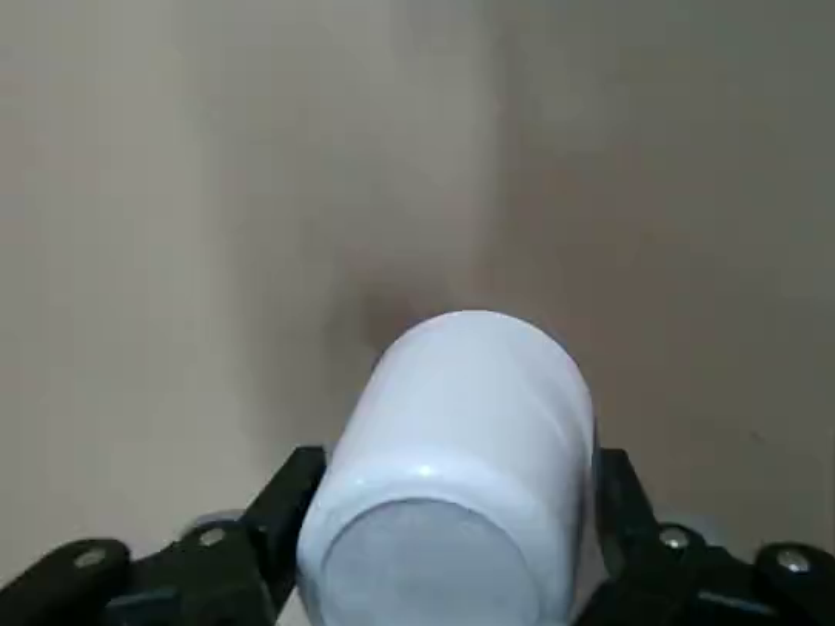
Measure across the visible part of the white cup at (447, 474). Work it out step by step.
Physical span: about 5.7 cm
Opposite edges: (325, 474), (590, 474)
Apparent span = 590 - 325 = 265 px
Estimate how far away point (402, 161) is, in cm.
18.5
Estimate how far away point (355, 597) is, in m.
0.113
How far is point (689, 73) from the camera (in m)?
0.174
